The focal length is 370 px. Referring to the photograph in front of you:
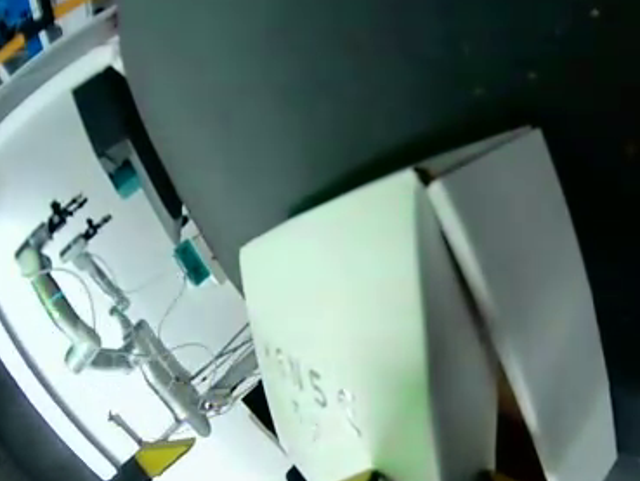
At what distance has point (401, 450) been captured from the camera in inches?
3.46

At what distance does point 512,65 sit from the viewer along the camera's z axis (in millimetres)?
73

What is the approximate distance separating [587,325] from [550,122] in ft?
0.192

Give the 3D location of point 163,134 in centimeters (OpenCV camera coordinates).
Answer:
(-24.9, -17.4, 51.6)

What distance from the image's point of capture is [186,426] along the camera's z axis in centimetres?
146.3

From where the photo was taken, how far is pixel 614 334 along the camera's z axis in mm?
79

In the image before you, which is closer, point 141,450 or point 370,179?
point 370,179

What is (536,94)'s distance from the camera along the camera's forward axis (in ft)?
0.236

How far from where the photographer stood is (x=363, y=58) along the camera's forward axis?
0.116m

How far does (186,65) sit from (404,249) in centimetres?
28.7

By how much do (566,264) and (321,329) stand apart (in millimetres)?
82

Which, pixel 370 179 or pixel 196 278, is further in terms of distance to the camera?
pixel 196 278

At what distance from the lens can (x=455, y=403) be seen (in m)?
0.076

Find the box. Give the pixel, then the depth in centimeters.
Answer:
(365, 339), 9.7 centimeters

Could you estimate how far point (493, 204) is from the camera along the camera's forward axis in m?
0.070

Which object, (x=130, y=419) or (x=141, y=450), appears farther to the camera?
(x=130, y=419)

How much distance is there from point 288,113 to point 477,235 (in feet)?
0.445

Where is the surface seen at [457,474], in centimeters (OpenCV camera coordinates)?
(3.4, 6.2, 7.7)
